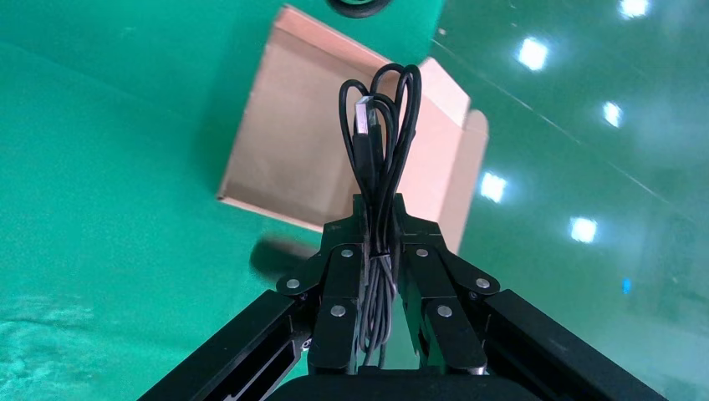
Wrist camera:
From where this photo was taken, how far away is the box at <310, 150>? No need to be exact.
Depth: 491 millimeters.
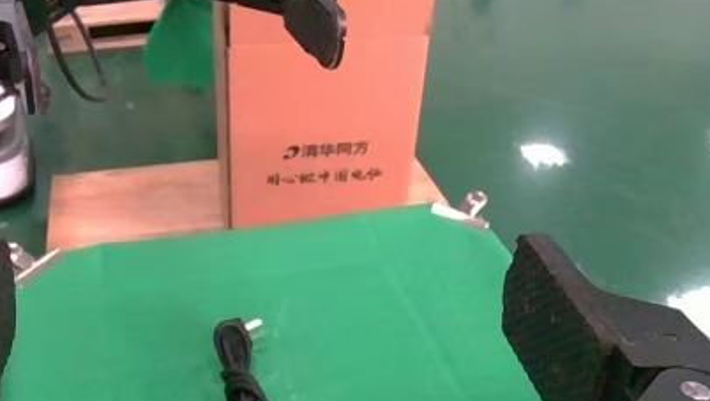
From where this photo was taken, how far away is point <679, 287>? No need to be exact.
Depth: 1988 millimeters.
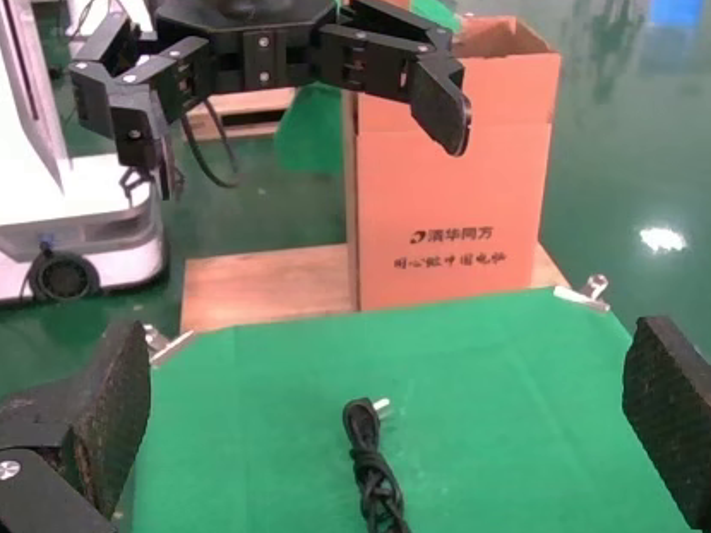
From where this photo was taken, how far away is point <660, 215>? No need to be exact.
Depth: 2461 millimeters.
